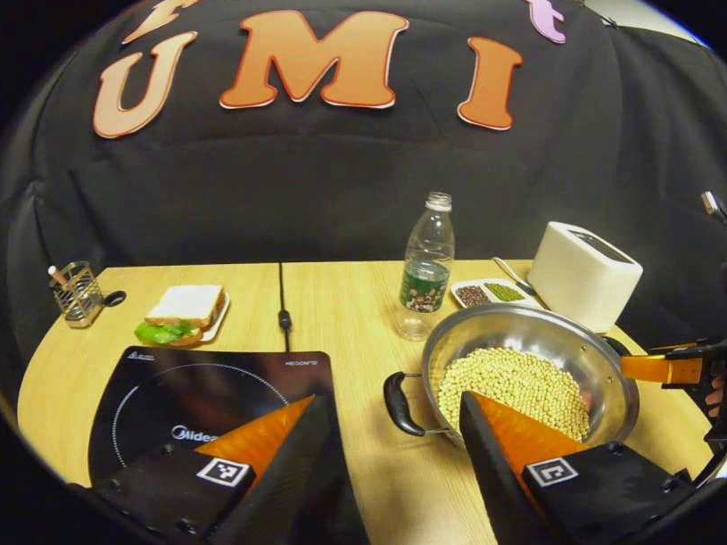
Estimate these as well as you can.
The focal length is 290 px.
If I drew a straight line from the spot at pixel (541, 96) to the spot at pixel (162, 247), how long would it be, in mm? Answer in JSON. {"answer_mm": 1026}
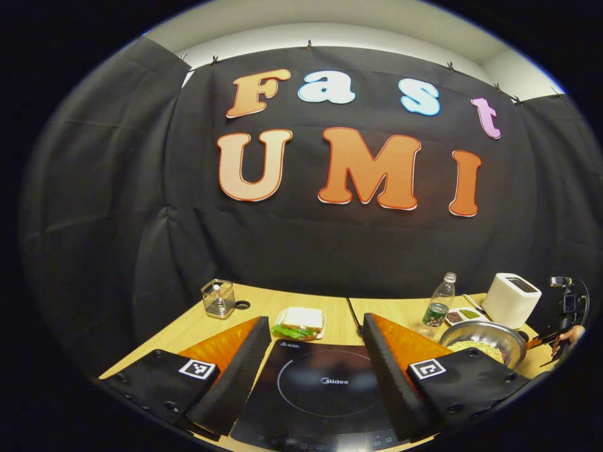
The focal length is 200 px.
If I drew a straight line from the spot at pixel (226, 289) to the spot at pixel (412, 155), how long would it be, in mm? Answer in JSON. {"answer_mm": 793}
